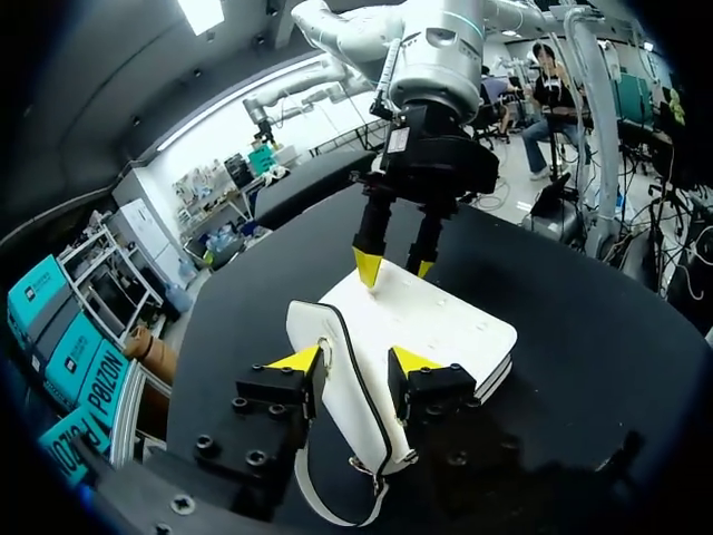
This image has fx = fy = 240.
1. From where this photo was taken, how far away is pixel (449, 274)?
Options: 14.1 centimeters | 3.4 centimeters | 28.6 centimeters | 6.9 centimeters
28.6 centimeters
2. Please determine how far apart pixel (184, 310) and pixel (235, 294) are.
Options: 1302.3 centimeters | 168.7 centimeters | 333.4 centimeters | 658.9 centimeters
333.4 centimeters
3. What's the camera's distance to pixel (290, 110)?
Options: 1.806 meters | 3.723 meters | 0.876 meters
1.806 meters
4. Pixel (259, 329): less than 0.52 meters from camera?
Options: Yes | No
Yes
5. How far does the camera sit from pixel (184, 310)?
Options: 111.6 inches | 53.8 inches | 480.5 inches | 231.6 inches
111.6 inches
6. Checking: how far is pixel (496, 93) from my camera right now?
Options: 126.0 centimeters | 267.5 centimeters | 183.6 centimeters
267.5 centimeters
